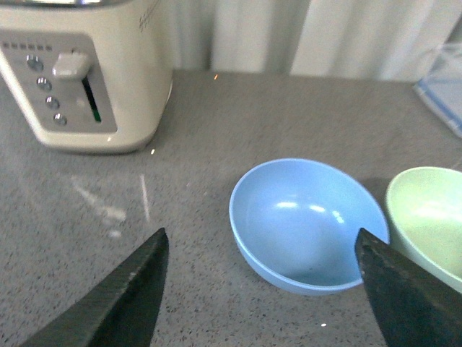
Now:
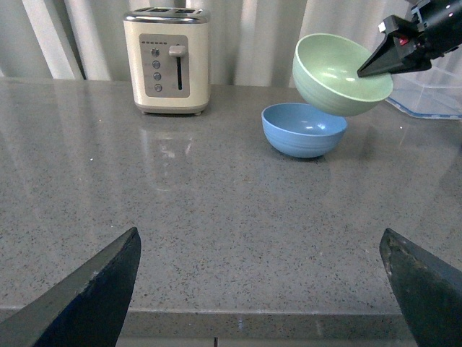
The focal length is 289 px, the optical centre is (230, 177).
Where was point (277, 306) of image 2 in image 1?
out of view
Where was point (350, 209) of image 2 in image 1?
out of view
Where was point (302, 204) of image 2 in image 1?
out of view
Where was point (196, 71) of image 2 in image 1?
[122, 93]
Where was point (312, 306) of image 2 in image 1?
out of view
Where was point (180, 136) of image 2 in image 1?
[97, 213]
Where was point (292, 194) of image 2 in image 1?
out of view
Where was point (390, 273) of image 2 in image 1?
on the gripper
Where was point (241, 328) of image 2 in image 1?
out of view
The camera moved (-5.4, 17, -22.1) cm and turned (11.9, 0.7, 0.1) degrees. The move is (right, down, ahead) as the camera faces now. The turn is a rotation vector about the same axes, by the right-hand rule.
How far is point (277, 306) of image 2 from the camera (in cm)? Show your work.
In image 1: out of view, so can't triangulate
Estimated depth ~ 23.9 cm
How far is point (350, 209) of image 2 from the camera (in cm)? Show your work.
In image 1: out of view, so can't triangulate
Estimated depth ~ 35.4 cm
